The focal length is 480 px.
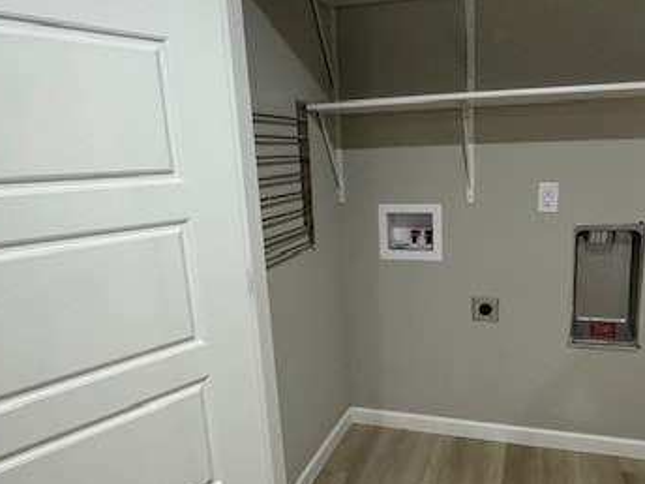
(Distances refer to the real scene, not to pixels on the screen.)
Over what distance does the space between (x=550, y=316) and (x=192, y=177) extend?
161 centimetres

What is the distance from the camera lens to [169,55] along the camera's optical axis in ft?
3.53

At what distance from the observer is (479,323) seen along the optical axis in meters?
2.13

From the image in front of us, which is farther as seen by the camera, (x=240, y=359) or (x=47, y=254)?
(x=240, y=359)

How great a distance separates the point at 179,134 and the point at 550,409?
6.31 feet

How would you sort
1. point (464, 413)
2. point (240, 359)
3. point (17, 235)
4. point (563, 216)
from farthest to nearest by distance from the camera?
1. point (464, 413)
2. point (563, 216)
3. point (240, 359)
4. point (17, 235)

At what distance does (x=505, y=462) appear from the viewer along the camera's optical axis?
2013mm

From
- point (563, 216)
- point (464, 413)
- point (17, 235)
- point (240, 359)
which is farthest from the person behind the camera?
point (464, 413)

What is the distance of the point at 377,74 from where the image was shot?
2.11 m

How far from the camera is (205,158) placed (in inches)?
45.0

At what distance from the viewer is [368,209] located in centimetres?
224

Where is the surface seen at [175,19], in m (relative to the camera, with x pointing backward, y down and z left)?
(-1.08, -0.46, 0.29)

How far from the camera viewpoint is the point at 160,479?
1.12 meters

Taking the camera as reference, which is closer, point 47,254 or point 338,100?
point 47,254

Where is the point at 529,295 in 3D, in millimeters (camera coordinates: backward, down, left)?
(-2001, 238, -927)

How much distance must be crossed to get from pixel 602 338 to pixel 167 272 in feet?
5.86

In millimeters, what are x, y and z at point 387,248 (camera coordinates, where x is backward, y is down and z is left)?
(-2244, 34, -325)

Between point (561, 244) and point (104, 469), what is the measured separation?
1748mm

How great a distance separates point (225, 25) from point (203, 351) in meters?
0.76

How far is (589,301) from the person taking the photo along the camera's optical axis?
1.94 m

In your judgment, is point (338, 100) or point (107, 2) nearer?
point (107, 2)

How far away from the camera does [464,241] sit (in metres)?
2.08

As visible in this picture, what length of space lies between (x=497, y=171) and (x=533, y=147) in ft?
0.57
